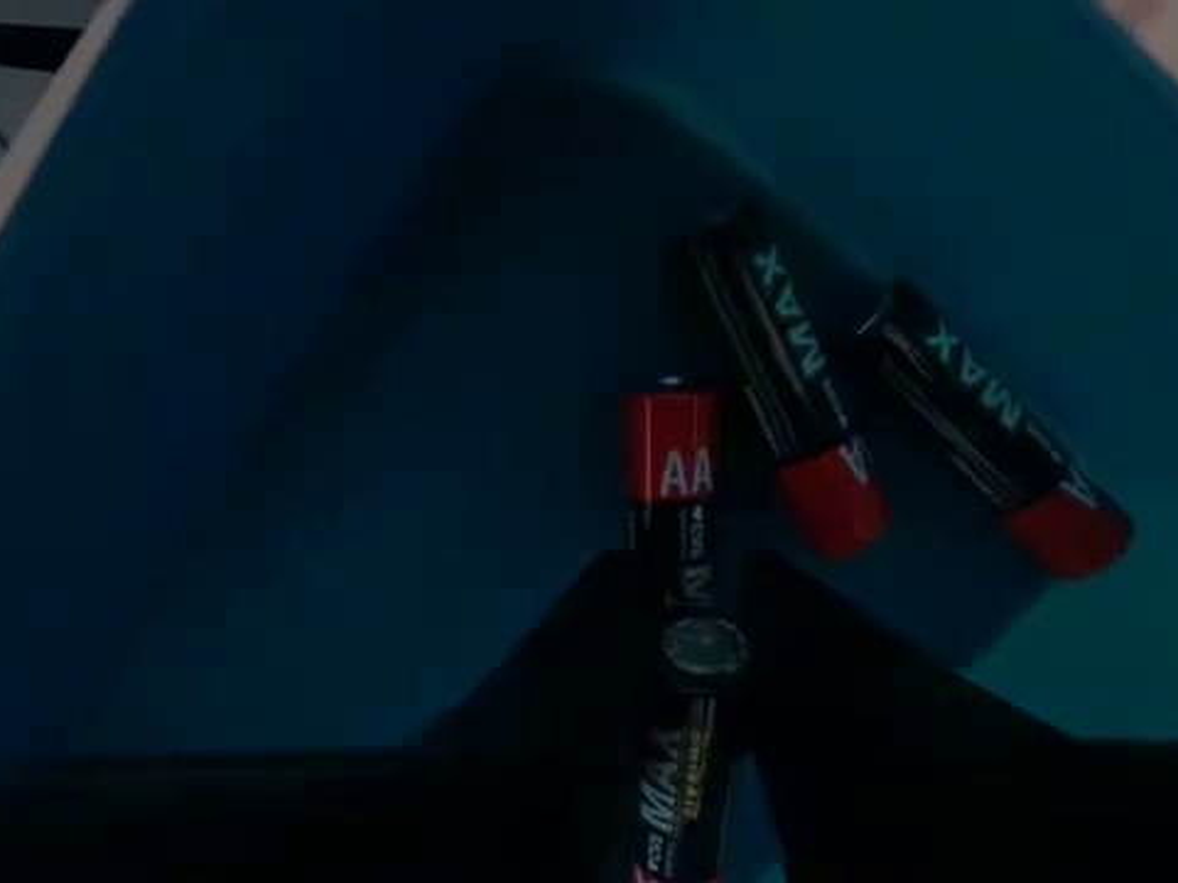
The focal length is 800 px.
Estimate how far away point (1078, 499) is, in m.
0.109
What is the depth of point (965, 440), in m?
0.109
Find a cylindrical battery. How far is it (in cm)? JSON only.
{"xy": [904, 356], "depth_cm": 10.6}
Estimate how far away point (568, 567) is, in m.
0.125
